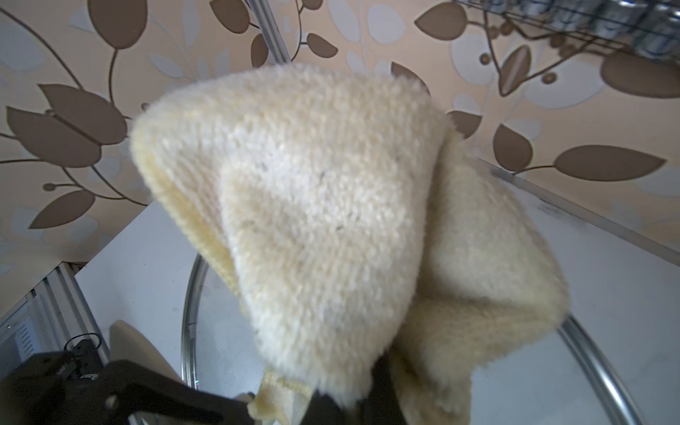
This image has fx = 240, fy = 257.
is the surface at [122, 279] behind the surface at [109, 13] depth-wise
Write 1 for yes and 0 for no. 1
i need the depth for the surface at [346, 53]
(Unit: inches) Approx. 19.2 inches.
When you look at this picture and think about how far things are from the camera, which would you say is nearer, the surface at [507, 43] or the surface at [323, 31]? The surface at [507, 43].
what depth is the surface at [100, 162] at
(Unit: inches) Approx. 20.9 inches.
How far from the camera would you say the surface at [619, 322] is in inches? Approx. 13.5 inches.
